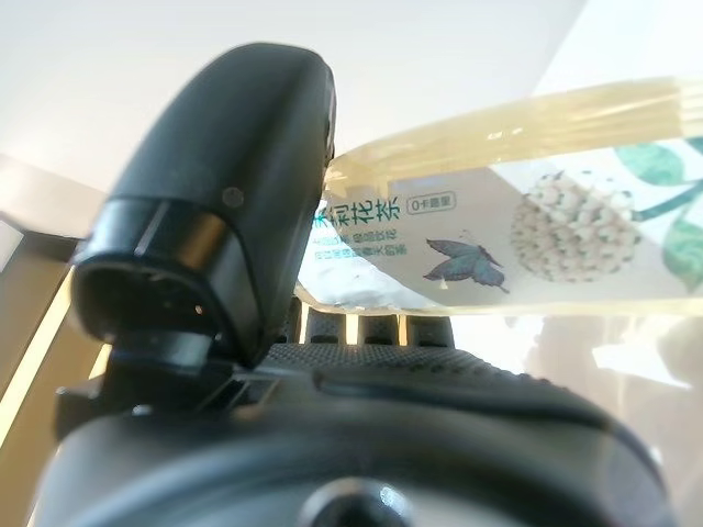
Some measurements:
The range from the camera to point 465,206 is 0.084 m.
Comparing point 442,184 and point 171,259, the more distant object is point 442,184.
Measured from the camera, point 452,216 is 0.085 m away.
